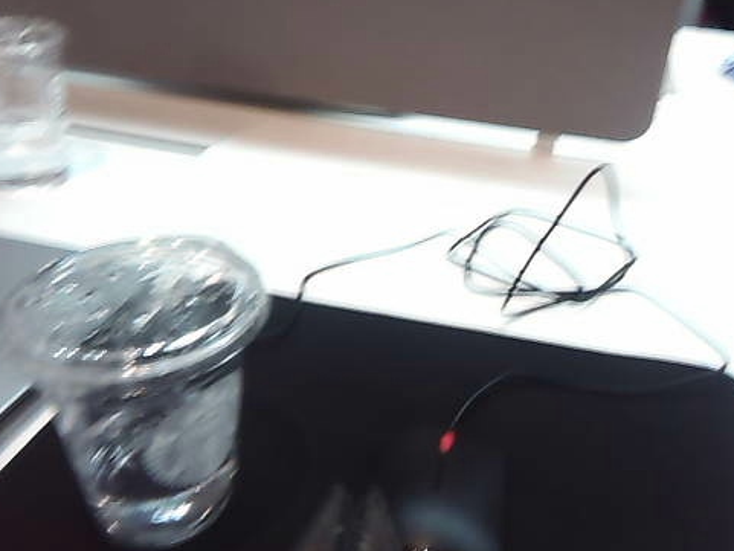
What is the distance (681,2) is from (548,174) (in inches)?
7.57

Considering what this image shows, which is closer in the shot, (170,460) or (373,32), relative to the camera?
(170,460)

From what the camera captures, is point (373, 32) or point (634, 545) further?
point (373, 32)

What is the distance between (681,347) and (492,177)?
27.6 centimetres

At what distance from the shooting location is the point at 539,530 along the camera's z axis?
31.4 centimetres

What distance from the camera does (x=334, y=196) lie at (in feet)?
2.03

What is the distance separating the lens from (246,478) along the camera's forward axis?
13.43 inches

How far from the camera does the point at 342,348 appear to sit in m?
0.42

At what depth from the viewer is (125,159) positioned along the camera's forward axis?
2.213 ft

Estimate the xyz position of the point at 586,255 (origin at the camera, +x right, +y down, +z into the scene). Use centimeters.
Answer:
(17.3, -1.5, 53.5)

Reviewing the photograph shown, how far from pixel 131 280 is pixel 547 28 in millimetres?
506

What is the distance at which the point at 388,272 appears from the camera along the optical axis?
51.0cm

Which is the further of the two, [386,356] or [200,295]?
[386,356]

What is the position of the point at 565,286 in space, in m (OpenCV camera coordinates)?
(0.145, 0.008, 0.498)

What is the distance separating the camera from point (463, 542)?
10.86 inches

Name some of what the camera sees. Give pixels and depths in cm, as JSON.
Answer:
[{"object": "black mouse", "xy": [447, 518], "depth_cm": 28.4}, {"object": "coffee cup", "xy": [142, 388], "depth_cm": 24.9}]

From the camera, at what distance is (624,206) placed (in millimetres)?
613

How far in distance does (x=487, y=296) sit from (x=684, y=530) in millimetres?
207
